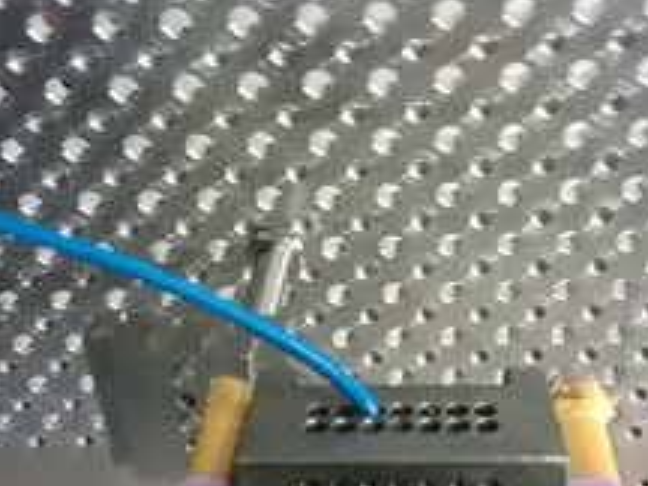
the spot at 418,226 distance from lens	303 mm
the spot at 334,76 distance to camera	276 mm
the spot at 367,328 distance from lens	327 mm
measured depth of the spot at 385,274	313 mm
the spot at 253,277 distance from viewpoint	293 mm
